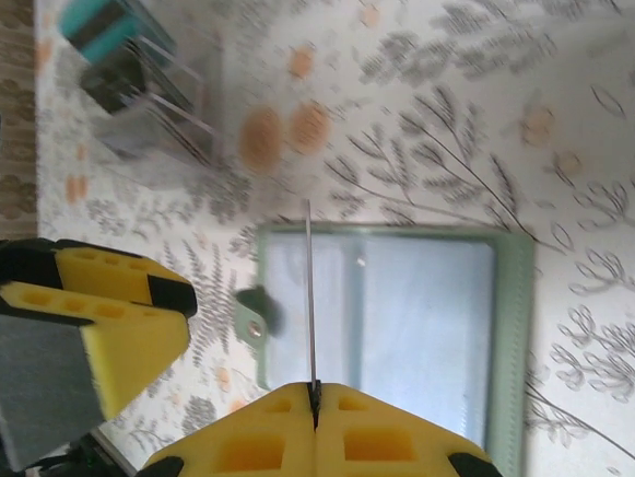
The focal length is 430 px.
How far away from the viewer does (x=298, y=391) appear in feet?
0.279

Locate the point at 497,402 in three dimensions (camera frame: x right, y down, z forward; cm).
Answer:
(7.0, 6.4, 16.6)

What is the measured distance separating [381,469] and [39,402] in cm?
12.6

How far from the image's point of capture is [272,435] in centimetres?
7.0

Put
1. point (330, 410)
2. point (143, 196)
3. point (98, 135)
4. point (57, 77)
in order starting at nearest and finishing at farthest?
1. point (330, 410)
2. point (98, 135)
3. point (143, 196)
4. point (57, 77)

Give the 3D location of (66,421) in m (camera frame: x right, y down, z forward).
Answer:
(-0.083, 0.061, 0.138)

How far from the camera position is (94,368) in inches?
5.35

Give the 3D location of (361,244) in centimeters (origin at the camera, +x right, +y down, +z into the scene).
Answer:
(2.1, 0.3, 21.0)

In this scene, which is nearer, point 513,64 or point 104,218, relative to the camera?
point 513,64

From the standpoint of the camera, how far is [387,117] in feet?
0.669

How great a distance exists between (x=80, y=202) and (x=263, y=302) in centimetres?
34.6

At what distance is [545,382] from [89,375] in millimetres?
162

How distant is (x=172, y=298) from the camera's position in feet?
0.630

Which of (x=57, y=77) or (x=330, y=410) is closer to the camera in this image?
(x=330, y=410)

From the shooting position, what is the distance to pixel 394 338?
0.196m

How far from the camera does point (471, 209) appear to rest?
7.00 inches

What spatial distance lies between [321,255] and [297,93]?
0.094 m

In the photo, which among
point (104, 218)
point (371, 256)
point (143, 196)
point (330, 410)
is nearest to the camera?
point (330, 410)

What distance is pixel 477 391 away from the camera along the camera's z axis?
0.170 metres

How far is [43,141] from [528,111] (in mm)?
631

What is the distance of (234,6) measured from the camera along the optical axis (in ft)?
0.922

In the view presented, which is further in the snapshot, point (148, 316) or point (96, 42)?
point (96, 42)

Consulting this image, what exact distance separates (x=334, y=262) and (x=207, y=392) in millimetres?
172
